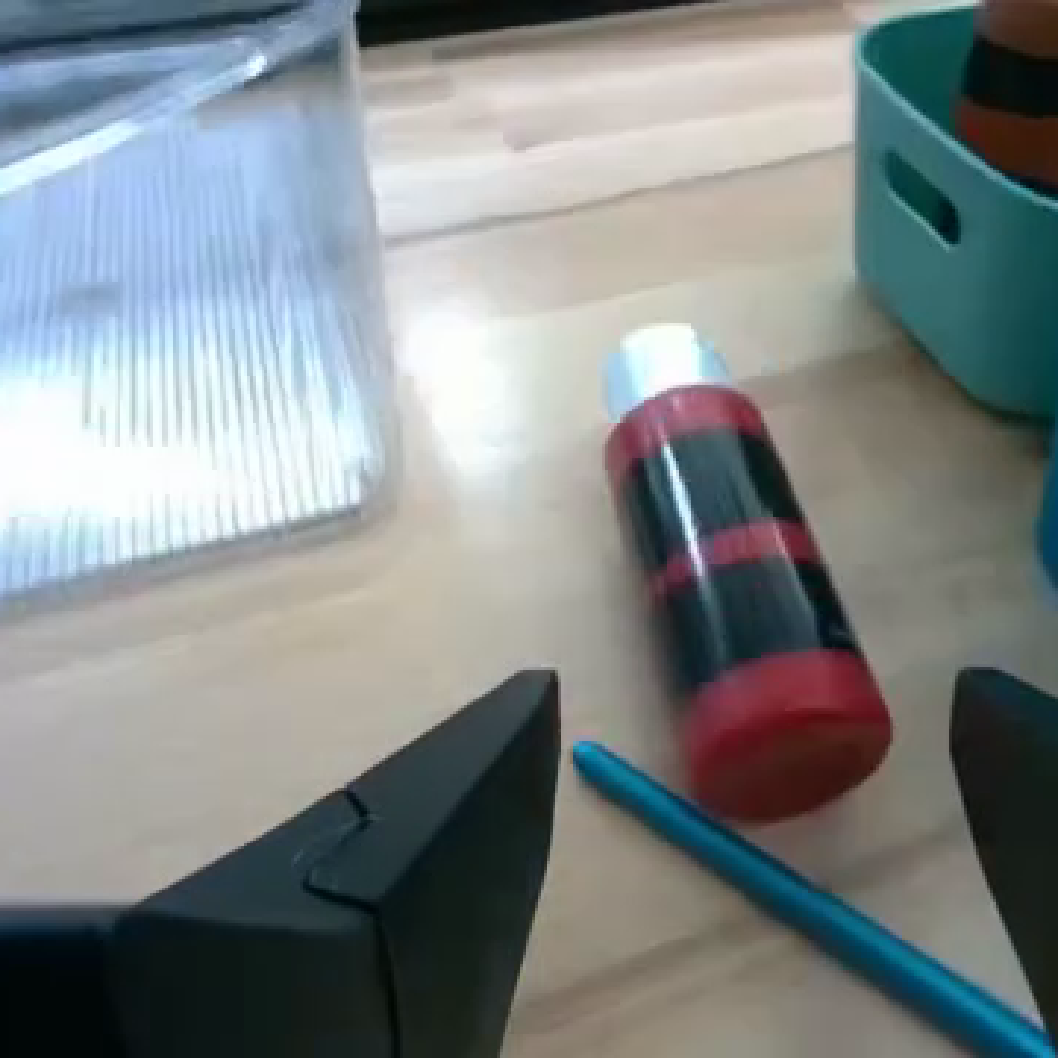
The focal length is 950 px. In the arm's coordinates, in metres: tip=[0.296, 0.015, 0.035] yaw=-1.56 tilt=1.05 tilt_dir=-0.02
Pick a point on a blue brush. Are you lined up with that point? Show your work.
Blue brush: pixel (821, 909)
Going straight down, the gripper lands at: (726, 875)
Offset right in the picture: about 0.014 m
Offset up in the picture: about -0.006 m
Picture right, in the arm's axes = (cos(yaw), sin(yaw)) = (cos(-1.56), sin(-1.56)) = (0.011, -1.000)
Picture up, in the arm's axes = (-sin(yaw), cos(yaw)) = (1.000, 0.011)
Move = offset right * picture right + offset up * picture up = 0.014 * (0.011, -1.000) + (-0.006) * (1.000, 0.011) = (-0.006, -0.014) m
Target = tip + move = (0.296, 0.015) + (-0.006, -0.014) = (0.290, 0.001) m
Length of the move = sqrt((-0.006)^2 + (-0.014)^2) = 0.015 m
Lined up (within 0.02 m)? 0.015 < 0.02, so yes
